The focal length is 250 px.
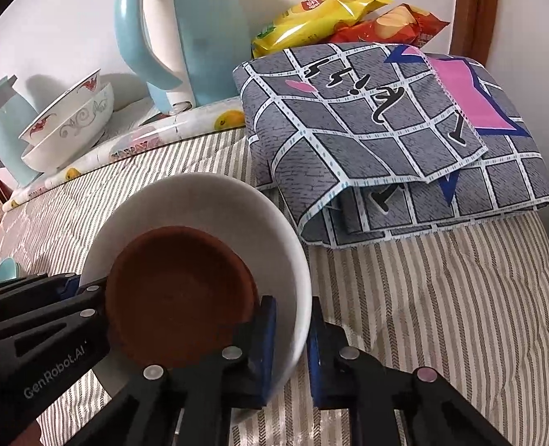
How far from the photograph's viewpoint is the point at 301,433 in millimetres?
105

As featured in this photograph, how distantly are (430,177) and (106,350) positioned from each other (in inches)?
8.41

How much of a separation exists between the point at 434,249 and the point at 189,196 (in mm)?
160

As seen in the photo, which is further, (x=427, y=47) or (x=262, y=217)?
(x=427, y=47)

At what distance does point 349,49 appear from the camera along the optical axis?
176 mm

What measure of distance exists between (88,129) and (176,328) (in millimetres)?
336

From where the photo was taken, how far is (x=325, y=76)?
183mm

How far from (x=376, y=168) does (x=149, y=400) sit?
14.3cm

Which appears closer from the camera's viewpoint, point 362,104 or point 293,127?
point 293,127

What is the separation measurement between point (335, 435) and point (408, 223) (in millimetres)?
144

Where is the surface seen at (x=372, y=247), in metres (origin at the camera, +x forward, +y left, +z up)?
(0.160, -0.065, -0.016)

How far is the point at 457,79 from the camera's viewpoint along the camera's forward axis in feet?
0.52

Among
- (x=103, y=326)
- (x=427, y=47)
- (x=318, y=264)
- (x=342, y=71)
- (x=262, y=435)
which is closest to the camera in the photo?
(x=103, y=326)

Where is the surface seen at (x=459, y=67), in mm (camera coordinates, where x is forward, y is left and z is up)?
(167, -180, 162)

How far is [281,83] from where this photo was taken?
0.580ft

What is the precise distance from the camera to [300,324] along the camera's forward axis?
0.09 m

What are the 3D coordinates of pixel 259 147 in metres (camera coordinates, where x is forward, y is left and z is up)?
(0.191, 0.012, 0.058)

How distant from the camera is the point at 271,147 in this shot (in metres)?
0.15

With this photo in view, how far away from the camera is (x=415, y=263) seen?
148 millimetres

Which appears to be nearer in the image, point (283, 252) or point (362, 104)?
point (283, 252)

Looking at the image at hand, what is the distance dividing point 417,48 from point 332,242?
0.20 meters

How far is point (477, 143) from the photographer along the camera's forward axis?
14.9 cm

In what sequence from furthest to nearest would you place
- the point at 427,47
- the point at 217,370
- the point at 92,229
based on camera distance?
the point at 427,47 → the point at 92,229 → the point at 217,370
